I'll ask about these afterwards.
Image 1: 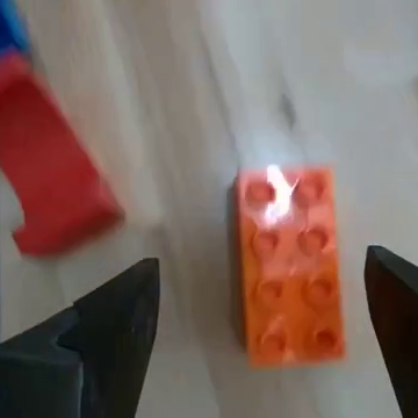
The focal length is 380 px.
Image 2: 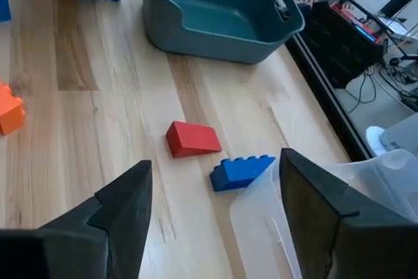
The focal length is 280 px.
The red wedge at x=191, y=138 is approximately 3.3 cm in width.
